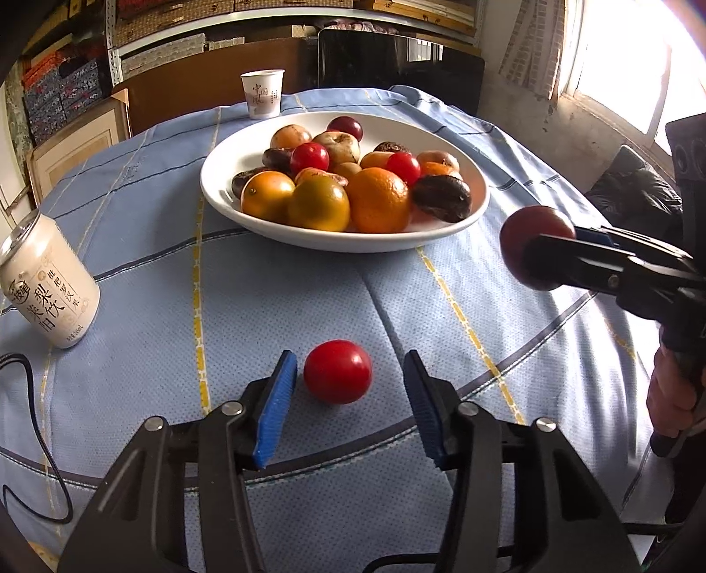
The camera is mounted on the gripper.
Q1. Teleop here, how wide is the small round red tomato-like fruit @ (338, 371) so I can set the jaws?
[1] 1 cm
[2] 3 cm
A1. [2]

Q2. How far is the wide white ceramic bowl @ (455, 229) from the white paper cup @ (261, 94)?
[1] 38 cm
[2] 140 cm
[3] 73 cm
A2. [1]

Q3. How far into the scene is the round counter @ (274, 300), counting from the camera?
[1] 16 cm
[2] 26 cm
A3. [1]

